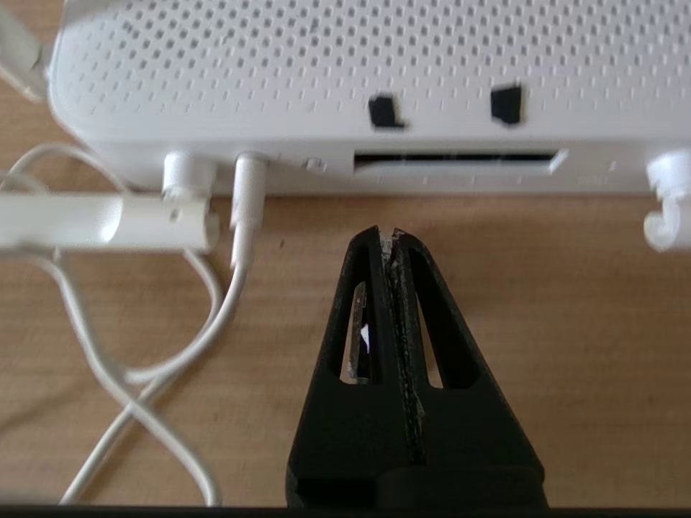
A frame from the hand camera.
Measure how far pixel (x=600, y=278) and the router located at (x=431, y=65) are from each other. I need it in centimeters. 8.0 centimeters
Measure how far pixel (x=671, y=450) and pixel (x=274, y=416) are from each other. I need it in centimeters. 10.8 centimeters
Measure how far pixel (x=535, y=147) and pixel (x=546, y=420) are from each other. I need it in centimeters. 7.4 centimeters
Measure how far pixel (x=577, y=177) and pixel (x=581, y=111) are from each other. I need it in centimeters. 2.5 centimeters
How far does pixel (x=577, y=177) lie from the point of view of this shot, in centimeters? 13.5 centimeters
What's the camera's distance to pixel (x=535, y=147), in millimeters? 119 millimeters
